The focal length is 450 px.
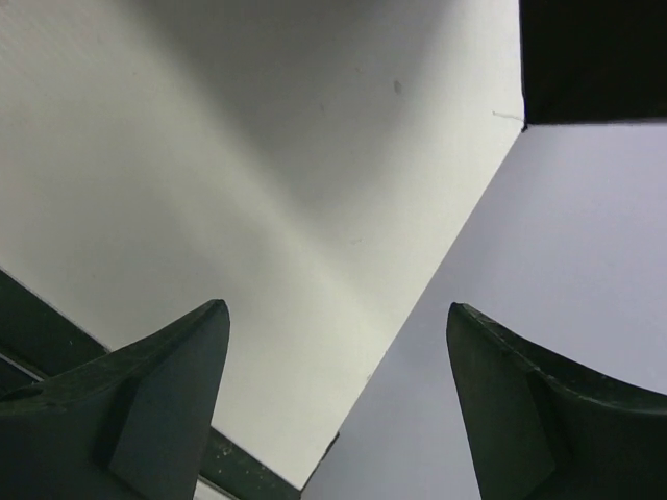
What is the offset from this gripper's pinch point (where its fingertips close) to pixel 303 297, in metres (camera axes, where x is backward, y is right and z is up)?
(-0.218, -0.025, -0.020)

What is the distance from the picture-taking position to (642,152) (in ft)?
1.66

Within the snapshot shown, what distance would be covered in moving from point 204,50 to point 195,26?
0.047 ft

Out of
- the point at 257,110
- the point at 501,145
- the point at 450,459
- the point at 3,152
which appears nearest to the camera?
the point at 3,152

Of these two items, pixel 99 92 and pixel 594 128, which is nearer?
pixel 99 92

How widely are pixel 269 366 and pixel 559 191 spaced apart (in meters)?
0.40

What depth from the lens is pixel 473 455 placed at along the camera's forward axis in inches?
4.60

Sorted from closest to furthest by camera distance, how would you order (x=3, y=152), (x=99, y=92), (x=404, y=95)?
1. (x=3, y=152)
2. (x=99, y=92)
3. (x=404, y=95)

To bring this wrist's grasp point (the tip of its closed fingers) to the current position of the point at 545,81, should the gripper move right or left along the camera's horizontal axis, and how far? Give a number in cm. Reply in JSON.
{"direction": "right", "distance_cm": 13.6}

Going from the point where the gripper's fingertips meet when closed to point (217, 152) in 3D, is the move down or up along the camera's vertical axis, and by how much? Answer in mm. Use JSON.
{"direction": "up", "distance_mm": 83}

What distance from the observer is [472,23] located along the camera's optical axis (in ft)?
1.60

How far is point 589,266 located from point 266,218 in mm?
326

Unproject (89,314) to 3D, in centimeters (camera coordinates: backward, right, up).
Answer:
(-26.0, -13.9, -3.6)

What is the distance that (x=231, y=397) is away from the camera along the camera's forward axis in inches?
13.07

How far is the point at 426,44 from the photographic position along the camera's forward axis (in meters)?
0.44

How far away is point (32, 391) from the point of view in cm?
7.8

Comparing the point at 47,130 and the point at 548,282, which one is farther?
the point at 548,282

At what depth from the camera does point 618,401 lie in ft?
0.21

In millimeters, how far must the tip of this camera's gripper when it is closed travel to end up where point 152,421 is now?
72

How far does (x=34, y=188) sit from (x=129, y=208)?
48mm

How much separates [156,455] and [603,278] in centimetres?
44.7

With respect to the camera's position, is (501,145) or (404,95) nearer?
(404,95)

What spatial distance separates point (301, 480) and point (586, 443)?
37.5cm

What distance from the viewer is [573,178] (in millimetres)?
531

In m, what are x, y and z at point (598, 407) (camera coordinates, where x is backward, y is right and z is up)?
(-0.060, 0.036, -0.021)

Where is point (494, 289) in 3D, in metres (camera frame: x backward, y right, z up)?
(-0.477, 0.172, -0.042)

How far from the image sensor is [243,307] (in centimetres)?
32.9
